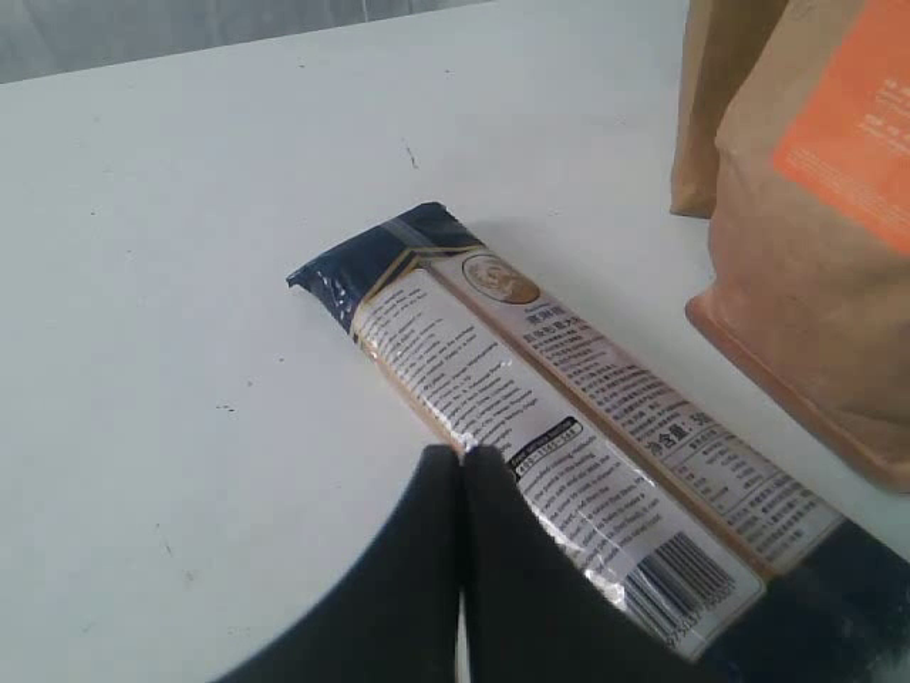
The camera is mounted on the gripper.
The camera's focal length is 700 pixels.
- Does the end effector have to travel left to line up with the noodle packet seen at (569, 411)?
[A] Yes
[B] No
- B
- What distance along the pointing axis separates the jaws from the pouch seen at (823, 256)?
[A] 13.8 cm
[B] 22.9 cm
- A
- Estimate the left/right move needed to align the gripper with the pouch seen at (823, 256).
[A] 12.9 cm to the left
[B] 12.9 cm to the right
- B
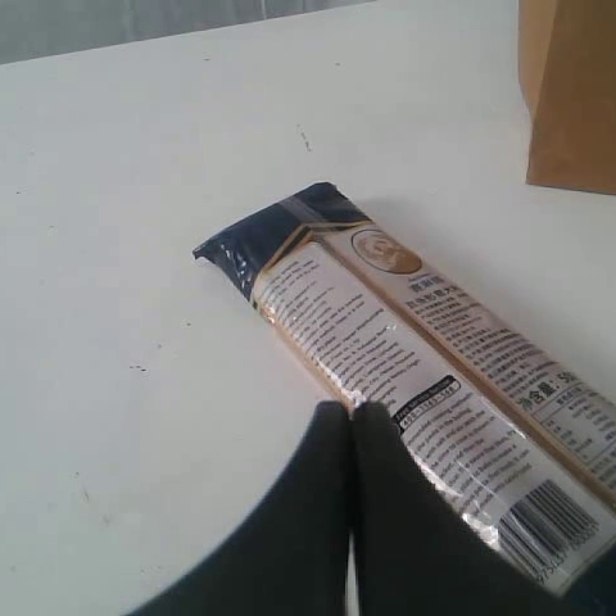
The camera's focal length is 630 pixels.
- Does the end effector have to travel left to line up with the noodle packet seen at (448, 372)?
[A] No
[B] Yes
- A
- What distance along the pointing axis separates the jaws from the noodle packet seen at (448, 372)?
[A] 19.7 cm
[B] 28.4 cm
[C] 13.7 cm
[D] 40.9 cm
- C
